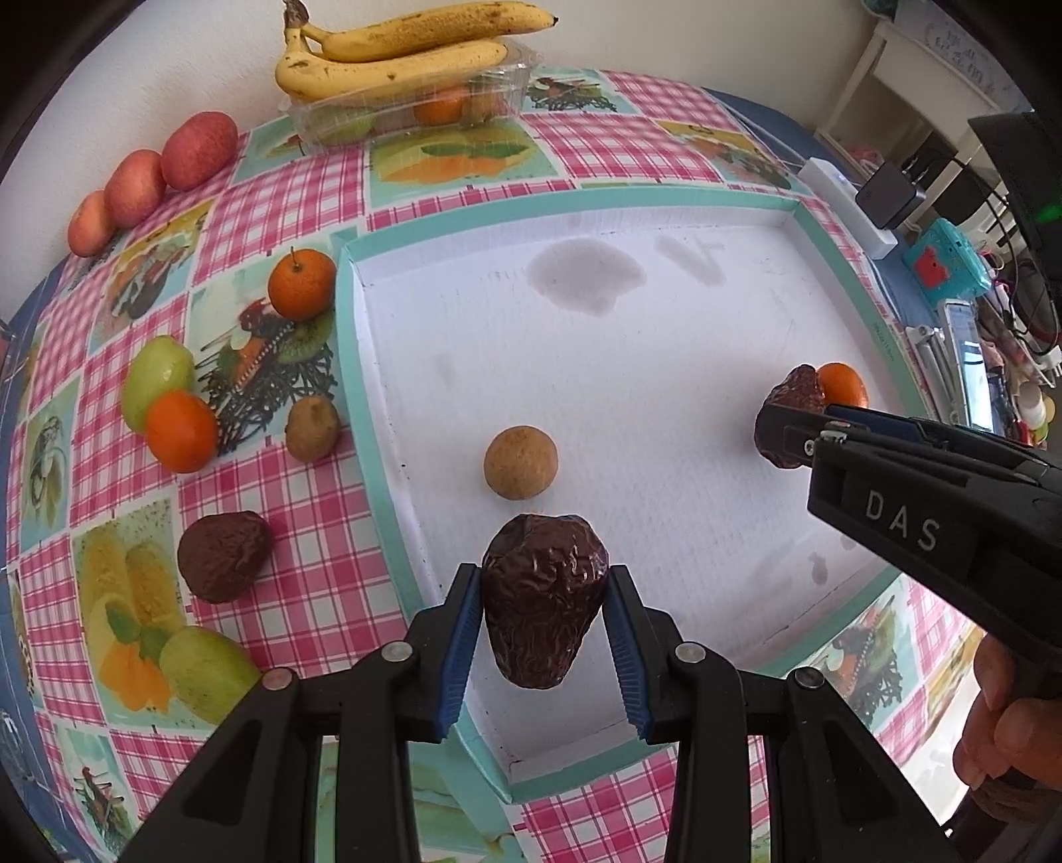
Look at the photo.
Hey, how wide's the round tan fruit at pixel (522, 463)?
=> Roughly 1.0 in.
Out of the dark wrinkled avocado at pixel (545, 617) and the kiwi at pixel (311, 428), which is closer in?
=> The dark wrinkled avocado.
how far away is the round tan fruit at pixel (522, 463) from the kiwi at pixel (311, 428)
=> Roughly 3.2 in.
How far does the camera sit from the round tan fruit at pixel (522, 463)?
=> Roughly 5.4 in.
